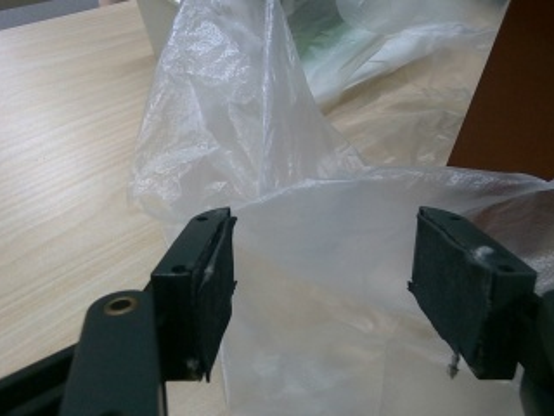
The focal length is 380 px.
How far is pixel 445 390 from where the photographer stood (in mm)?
164

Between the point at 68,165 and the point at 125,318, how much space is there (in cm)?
24.2

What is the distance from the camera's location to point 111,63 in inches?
14.93

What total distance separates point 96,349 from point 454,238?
0.073m

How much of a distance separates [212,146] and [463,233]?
0.097 meters

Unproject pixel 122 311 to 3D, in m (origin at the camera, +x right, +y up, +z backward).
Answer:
(-0.028, -0.018, -0.068)

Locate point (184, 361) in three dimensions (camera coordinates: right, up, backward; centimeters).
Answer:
(-1.8, -3.0, -7.5)

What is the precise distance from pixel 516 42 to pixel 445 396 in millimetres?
145

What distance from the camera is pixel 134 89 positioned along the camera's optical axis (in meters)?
0.345

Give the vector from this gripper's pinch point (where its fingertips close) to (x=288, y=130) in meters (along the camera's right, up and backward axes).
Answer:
(-0.010, 0.040, -0.044)

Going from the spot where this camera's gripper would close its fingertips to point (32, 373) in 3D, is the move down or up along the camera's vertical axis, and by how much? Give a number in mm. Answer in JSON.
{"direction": "down", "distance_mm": 20}

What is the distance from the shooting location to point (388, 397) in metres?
0.163

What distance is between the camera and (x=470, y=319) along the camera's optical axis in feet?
0.244

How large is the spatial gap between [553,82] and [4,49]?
1.568 feet

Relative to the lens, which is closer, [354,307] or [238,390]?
[238,390]

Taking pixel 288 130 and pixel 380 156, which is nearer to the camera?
pixel 288 130

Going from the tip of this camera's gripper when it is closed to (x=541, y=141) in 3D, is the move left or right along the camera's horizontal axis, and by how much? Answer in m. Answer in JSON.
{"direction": "right", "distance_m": 0.078}

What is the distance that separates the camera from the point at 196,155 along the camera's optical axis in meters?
0.145

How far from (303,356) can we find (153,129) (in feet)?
0.395

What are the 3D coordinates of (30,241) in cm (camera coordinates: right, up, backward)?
(-14.3, -2.0, -22.3)

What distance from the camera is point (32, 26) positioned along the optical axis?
0.439m

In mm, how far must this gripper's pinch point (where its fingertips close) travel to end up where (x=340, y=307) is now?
93

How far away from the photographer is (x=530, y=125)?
128 millimetres

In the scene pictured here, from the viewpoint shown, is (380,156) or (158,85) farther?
(380,156)

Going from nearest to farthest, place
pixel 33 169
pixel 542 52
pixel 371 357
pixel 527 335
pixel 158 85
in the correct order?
pixel 527 335
pixel 542 52
pixel 158 85
pixel 371 357
pixel 33 169

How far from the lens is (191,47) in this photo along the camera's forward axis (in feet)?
0.503

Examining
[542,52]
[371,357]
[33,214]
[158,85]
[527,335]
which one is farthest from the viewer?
[33,214]
